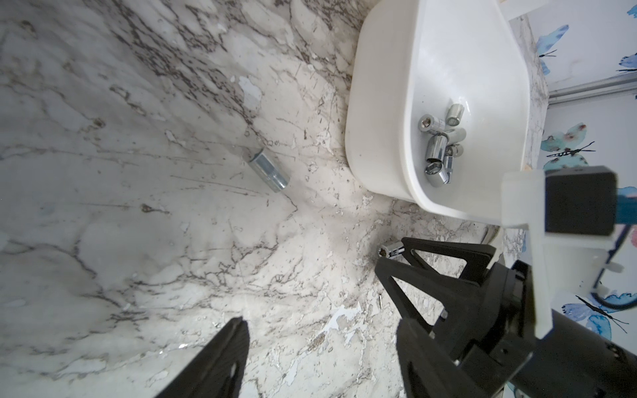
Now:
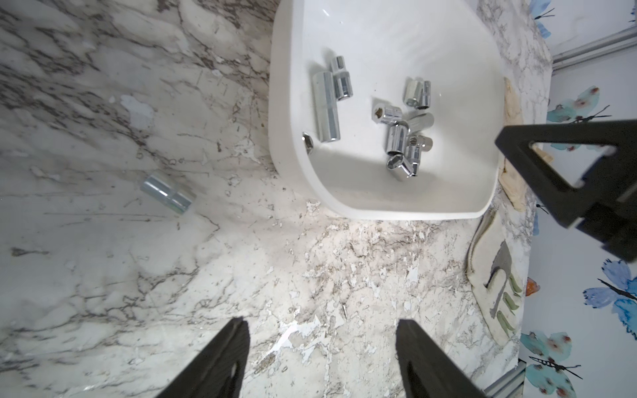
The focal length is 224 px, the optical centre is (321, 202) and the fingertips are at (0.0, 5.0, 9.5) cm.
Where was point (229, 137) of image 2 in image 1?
[313, 127]
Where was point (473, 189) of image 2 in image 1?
[495, 200]
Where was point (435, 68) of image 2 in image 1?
[471, 90]
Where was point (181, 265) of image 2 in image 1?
[265, 240]
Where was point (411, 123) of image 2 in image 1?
[450, 136]
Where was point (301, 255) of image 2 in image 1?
[353, 244]
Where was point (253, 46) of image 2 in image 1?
[339, 48]
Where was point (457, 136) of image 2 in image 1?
[481, 152]
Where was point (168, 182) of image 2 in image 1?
[269, 160]
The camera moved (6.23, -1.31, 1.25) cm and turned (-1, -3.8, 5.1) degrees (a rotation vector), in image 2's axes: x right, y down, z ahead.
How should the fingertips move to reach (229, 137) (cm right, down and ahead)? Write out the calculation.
Match in image 1: (313, 127)
Lens distortion: small
Corrected for the turn = (313, 127) rotated by (1, 3.8, -5.1) degrees = (321, 123)
Shift in x = 321 − 229 = 92 px
Pixels from centre = 321 − 321 = 0 px
Depth = (focal length × move right − pixels from centre × move ahead) / shift = (224 × 6.23 − 0 × 1.25) / 92 = (1395.52 − 0) / 92 = 1395.52 / 92 = 15.2 cm
Right of the camera ≈ -6.2 cm
Down from the camera ≈ -4.2 cm
Offset = (right, down, depth) − fingertips = (-6.2, -4.2, 15.2) − (0.0, 5.0, 9.5) = (-6.2, -9.2, 5.7) cm
Between the fingers? no
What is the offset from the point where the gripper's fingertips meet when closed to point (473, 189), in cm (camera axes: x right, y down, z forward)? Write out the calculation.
Match in image 1: (495, 200)
Lens distortion: small
Corrected for the turn = (495, 200) rotated by (1, 3.8, -5.1) degrees = (519, 179)
Shift in x = 519 − 473 = 46 px
Pixels from centre = 519 − 321 = 198 px
Depth = (focal length × move right − pixels from centre × move ahead) / shift = (224 × 6.23 − 198 × 1.25) / 46 = (1395.52 − 247.5) / 46 = 1148.02 / 46 = 25.0 cm
Right of the camera = (x − centre x) × depth / focal length = (473 − 321) × 25.0 / 224 = 17.0 cm
Down from the camera = (y − centre y) × depth / focal length = (189 − 202) × 25.0 / 224 = -1.5 cm
Offset = (right, down, depth) − fingertips = (17.0, -1.5, 25.0) − (0.0, 5.0, 9.5) = (17.0, -6.5, 15.5) cm
Between the fingers? no
